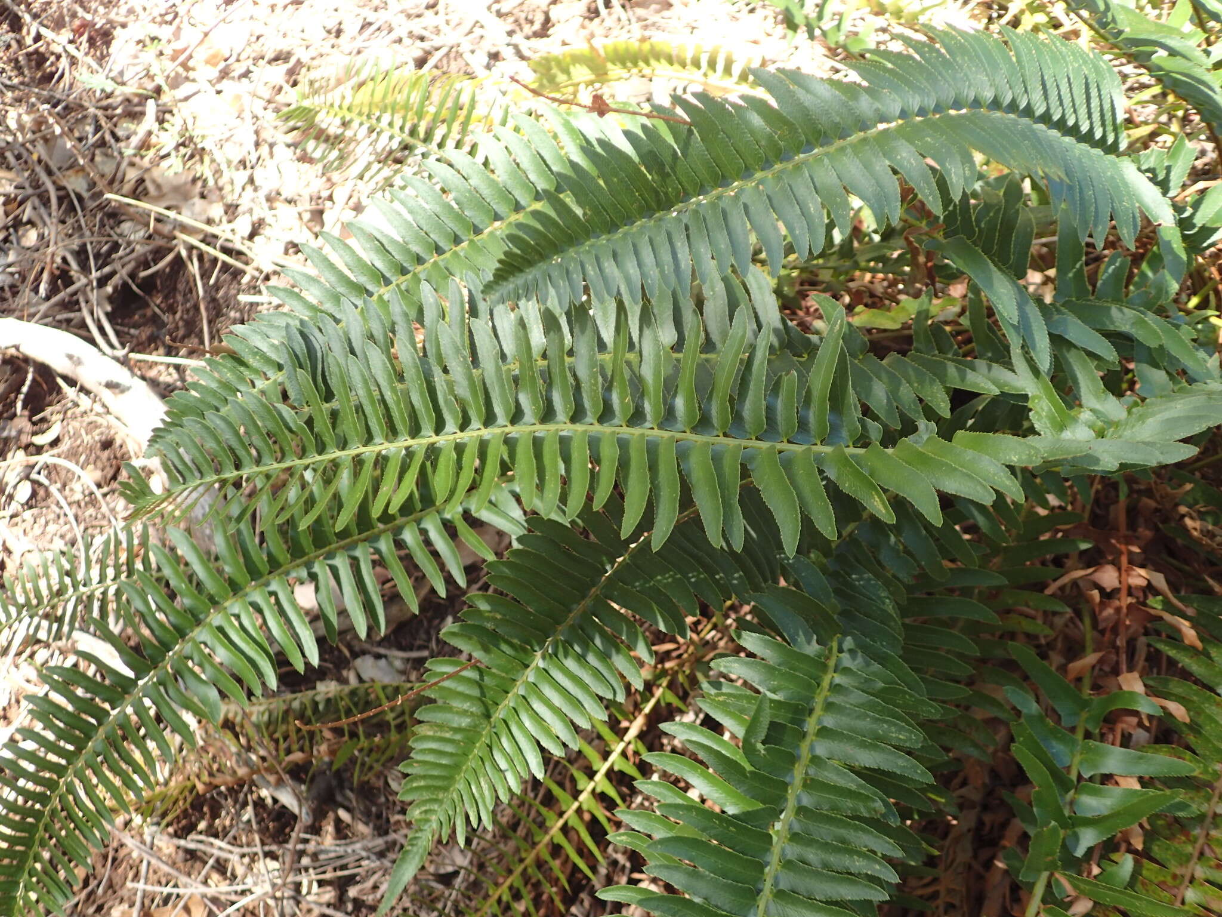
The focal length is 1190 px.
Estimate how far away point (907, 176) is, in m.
0.695
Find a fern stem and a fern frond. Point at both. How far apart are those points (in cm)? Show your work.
Fern stem: pixel (481, 433), depth ≈ 71.2 cm
Fern frond: pixel (591, 417), depth ≈ 70.1 cm
Offset across the image ≈ 6.6 cm
Depth offset = 71.2 − 70.1 = 1.1 cm
Total distance = √(offset across the image² + depth offset²) = √(6.6² + 1.1²) = 6.7 cm
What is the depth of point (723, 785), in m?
0.683
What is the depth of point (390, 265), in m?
0.867
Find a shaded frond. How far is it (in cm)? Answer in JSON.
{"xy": [555, 655], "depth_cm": 76.9}
